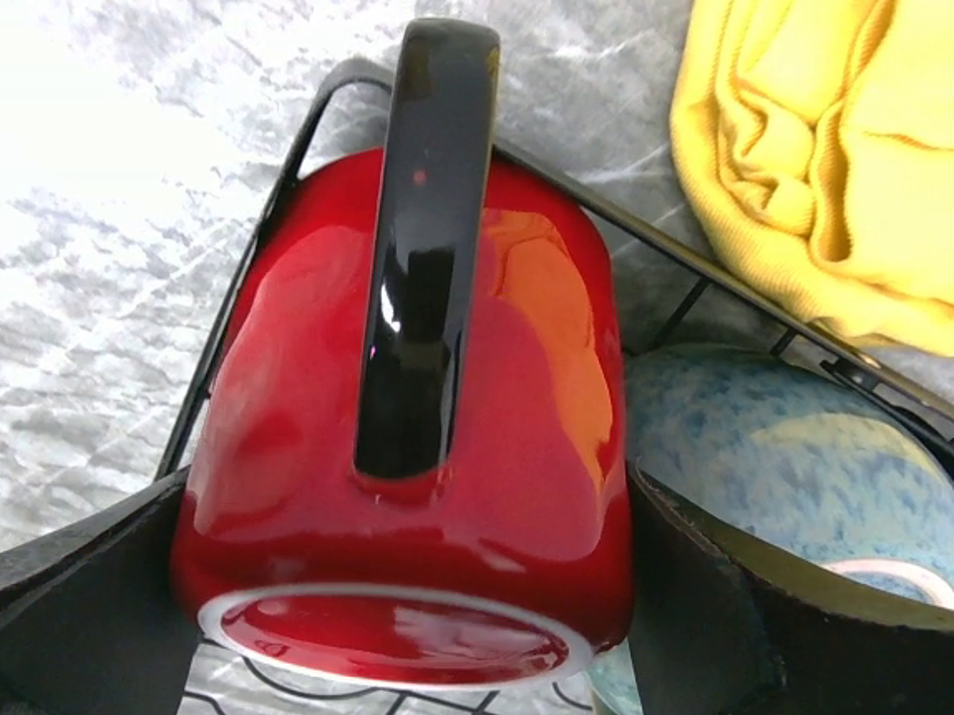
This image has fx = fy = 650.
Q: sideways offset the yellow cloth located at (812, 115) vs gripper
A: 4.0 in right
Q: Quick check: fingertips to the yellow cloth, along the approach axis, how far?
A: 3.2 in
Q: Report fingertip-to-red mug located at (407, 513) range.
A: 2.3 in
